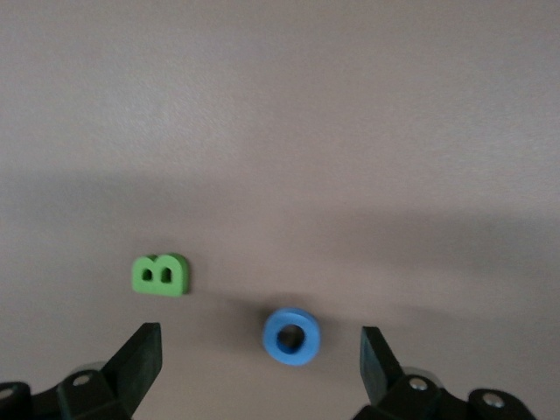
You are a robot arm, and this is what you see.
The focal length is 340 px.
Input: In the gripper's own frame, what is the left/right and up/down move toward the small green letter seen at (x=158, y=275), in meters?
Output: left: 0.064 meters, then up: 0.022 meters
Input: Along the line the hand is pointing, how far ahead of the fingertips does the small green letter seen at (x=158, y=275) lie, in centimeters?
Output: 4.1 centimeters
